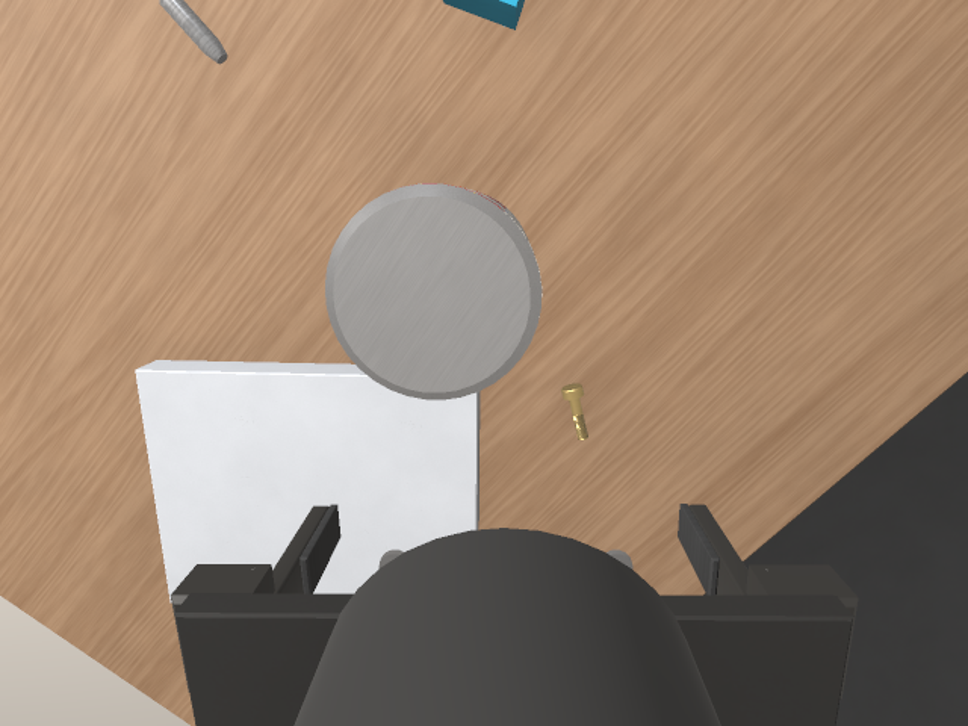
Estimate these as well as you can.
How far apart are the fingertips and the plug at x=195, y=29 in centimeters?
26.7 centimetres
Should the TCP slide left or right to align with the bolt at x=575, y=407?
Right
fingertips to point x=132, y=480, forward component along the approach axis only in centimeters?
17.8 centimetres
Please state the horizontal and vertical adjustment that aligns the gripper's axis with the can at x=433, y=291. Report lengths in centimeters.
Left: 2.5 centimetres, up: 4.6 centimetres
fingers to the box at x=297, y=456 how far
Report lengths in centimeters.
19.9 centimetres
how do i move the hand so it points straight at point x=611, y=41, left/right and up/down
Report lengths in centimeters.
Right: 4.7 centimetres, up: 14.5 centimetres
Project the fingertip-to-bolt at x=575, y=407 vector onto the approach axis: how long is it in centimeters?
16.8 centimetres
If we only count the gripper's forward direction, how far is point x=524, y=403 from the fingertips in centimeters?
17.7 centimetres
